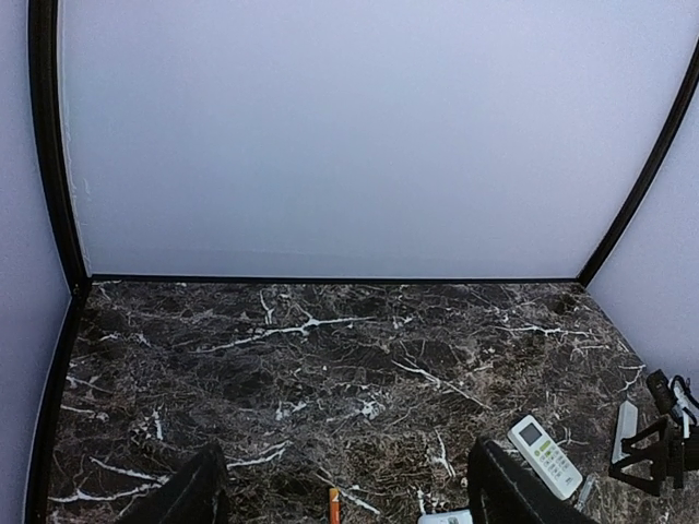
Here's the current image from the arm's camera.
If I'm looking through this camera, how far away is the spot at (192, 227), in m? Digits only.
0.540

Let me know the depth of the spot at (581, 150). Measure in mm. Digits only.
628

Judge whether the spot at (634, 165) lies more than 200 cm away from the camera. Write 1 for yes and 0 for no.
0

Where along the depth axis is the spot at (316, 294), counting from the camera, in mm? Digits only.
613

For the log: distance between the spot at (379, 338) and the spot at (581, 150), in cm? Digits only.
55.4

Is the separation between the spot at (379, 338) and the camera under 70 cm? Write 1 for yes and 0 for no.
1

